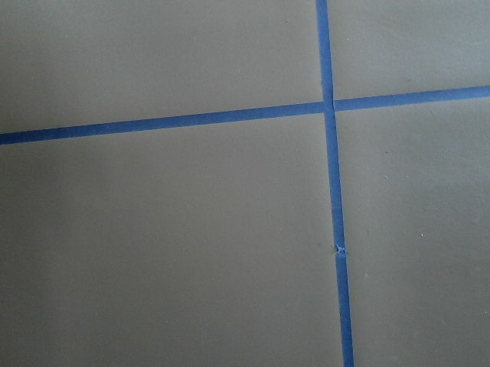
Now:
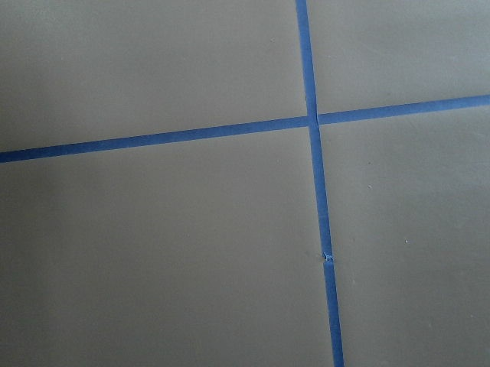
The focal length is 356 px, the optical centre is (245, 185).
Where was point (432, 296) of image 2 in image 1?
[446, 291]
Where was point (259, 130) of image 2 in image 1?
[272, 115]
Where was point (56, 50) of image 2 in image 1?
[59, 26]
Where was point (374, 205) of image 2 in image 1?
[390, 196]
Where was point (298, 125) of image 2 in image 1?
[313, 111]
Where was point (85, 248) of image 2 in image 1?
[88, 235]
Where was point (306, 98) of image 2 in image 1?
[322, 83]
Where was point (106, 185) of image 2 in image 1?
[111, 170]
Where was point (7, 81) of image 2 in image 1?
[7, 58]
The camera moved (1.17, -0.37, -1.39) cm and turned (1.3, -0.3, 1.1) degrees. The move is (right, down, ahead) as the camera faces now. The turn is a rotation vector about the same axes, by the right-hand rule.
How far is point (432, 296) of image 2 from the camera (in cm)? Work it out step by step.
Match in image 1: (446, 291)
Lens distortion: small
With the camera's turn undone = (446, 291) rotated by (-1.3, 0.3, -1.1) degrees = (452, 296)
Disparity in x = 452 - 432 = 20 px
Pixels from centre = 452 - 245 = 207 px
Depth = (focal length * move right - pixels from centre * move ahead) / disparity = (356 * 1.17 - 207 * (-1.39)) / 20 = (416.52 - (-287.73)) / 20 = 704.25 / 20 = 35.2 cm
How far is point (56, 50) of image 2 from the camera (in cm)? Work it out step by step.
Match in image 1: (59, 26)
Lens distortion: small
With the camera's turn undone = (59, 26) rotated by (-1.3, 0.3, -1.1) degrees = (60, 40)
Disparity in y = 40 - 50 = -10 px
Pixels from centre = 40 - 185 = -145 px
Depth = (focal length * move down - pixels from centre * move ahead) / disparity = (356 * (-0.37) - (-145) * (-1.39)) / (-10) = (-131.72 - 201.55) / (-10) = -333.27 / (-10) = 33.3 cm
